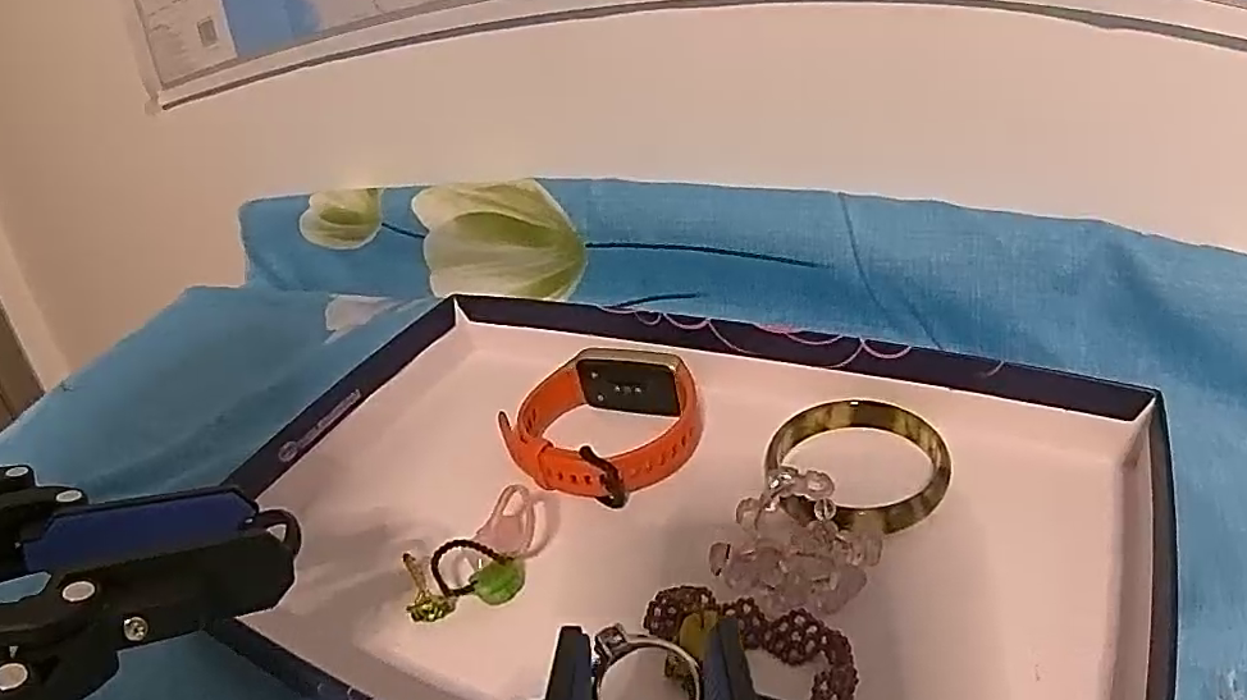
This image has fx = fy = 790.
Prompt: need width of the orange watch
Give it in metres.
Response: 0.068 meters.

